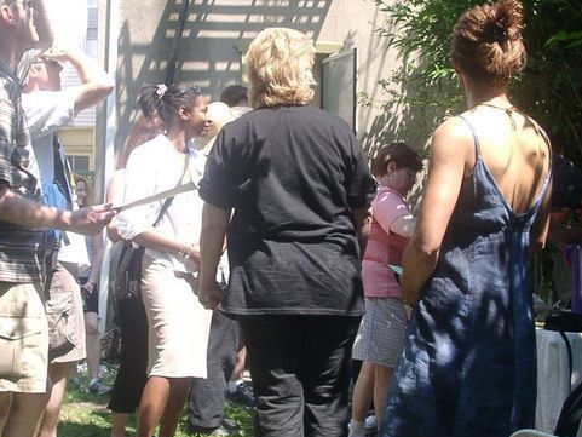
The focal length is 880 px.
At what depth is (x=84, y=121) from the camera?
23.8 m

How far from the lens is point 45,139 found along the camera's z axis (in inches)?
132

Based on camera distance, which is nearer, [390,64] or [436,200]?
[436,200]

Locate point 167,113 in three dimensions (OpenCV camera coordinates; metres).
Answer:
(-0.63, -0.54, 4.47)

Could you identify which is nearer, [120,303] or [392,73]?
[120,303]

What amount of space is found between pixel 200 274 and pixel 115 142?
5290 millimetres

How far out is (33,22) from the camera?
297 cm

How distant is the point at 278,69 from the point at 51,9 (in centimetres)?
91

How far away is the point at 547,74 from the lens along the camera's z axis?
5.24m

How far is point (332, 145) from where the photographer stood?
337 centimetres

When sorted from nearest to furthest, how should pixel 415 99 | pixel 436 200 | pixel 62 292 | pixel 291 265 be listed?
1. pixel 436 200
2. pixel 291 265
3. pixel 62 292
4. pixel 415 99

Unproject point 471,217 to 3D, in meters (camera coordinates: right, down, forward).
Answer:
(0.53, 0.00, 2.66)

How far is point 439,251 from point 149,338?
6.30 feet

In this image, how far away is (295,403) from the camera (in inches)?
131

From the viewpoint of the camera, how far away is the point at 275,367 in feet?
10.9

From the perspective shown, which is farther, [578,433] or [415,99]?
[415,99]

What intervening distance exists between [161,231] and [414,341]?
5.89 ft

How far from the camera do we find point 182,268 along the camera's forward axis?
13.7 ft

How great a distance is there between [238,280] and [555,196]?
70.0 inches

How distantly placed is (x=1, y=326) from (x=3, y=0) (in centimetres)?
108

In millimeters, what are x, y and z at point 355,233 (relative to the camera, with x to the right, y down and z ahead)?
(252, 57, 3513)

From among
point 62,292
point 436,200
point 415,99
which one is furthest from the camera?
point 415,99

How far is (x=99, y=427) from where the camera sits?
17.8 feet
